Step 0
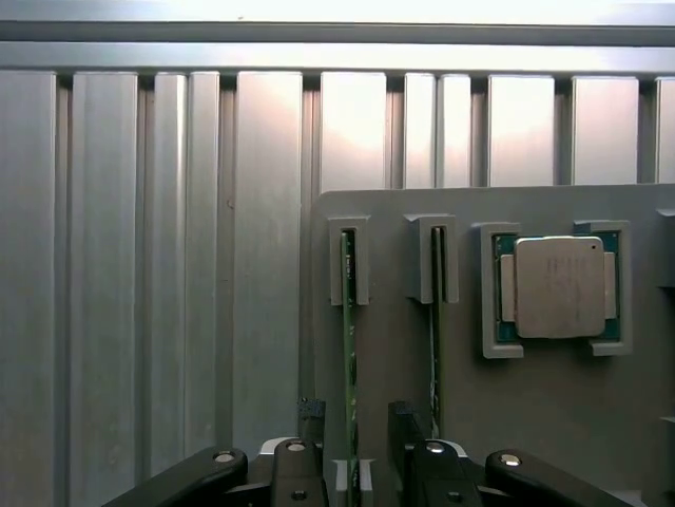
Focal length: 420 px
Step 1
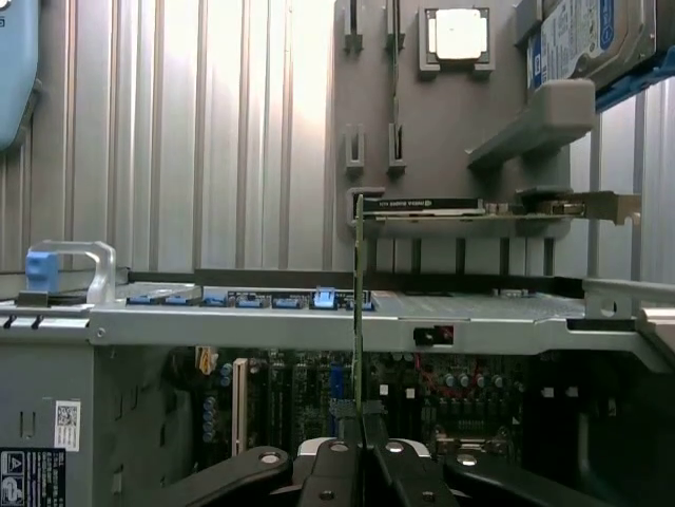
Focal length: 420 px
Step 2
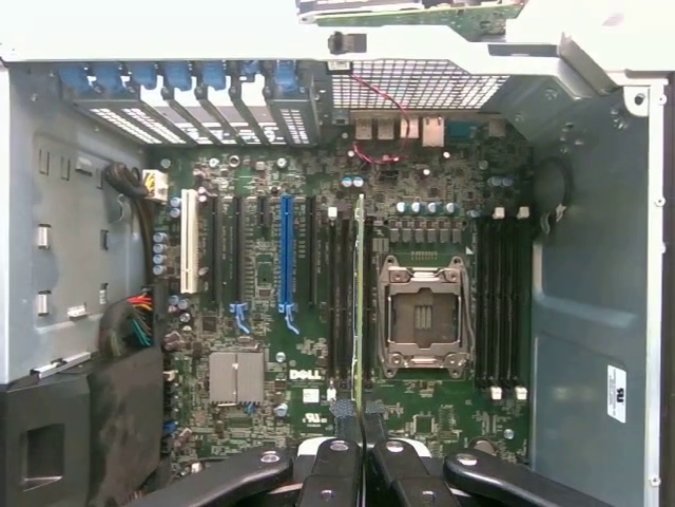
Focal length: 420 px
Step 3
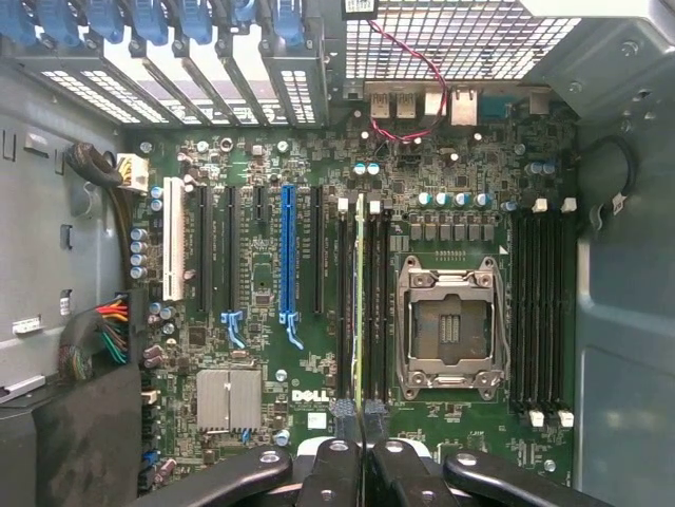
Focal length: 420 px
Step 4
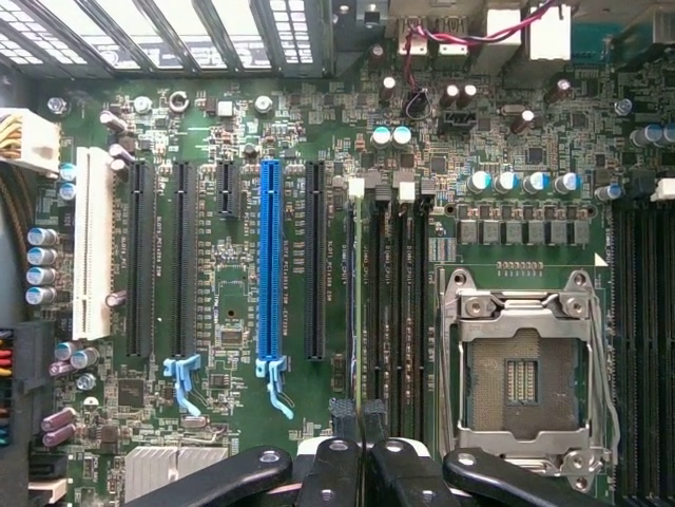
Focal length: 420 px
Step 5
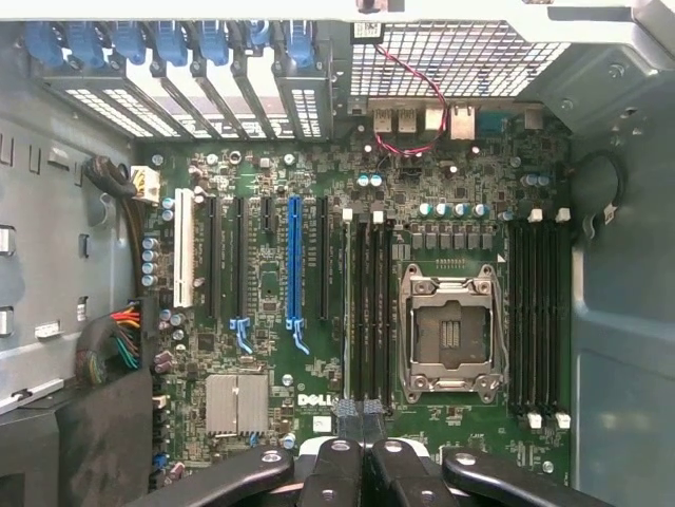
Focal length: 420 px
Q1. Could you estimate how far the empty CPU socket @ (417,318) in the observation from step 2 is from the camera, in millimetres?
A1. 350

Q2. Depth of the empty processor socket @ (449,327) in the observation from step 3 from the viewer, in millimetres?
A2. 296

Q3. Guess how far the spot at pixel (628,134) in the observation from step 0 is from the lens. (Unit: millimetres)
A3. 195

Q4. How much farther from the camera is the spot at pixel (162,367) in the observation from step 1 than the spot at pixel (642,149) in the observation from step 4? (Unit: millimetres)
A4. 98

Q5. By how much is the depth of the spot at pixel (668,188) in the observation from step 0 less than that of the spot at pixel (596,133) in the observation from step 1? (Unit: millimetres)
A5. 183

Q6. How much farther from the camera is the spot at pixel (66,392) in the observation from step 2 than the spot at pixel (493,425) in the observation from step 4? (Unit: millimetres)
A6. 39

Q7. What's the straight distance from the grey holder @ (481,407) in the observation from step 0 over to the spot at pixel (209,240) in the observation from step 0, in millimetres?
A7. 148

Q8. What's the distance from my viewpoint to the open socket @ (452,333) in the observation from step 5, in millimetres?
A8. 312

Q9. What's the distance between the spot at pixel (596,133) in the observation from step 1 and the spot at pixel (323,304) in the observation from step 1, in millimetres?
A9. 313

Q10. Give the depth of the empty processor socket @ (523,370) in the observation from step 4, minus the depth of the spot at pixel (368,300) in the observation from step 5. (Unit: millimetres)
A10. -120

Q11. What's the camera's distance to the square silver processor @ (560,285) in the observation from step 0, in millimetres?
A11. 174

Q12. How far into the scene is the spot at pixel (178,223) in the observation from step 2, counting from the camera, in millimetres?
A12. 353

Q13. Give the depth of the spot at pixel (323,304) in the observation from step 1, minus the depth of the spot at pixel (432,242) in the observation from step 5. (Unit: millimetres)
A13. -78

